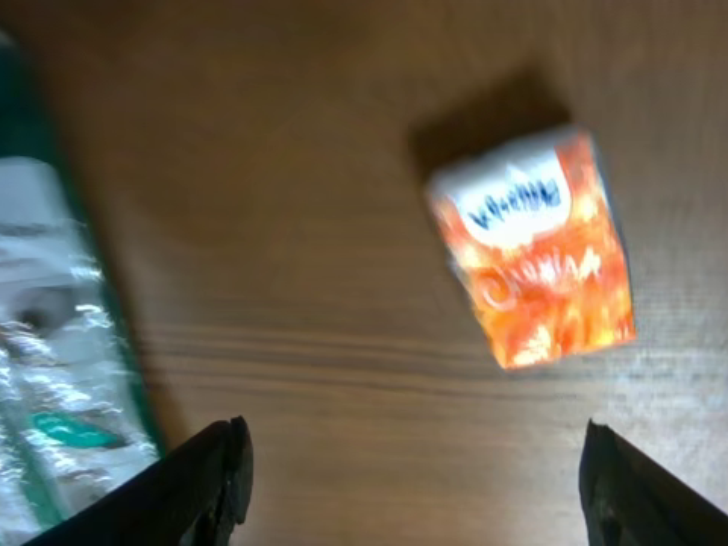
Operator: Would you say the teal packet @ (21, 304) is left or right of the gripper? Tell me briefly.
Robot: The teal packet @ (21, 304) lies to the gripper's left.
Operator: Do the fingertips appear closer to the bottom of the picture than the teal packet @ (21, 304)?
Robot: Yes.
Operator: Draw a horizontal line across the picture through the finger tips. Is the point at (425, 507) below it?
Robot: Yes.
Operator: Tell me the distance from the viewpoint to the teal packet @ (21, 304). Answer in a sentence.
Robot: The picture puts the teal packet @ (21, 304) at a depth of 20.3 cm.
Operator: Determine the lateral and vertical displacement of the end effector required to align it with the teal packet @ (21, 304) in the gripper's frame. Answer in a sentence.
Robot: Move the gripper 16.0 cm to the left and 2.6 cm down.
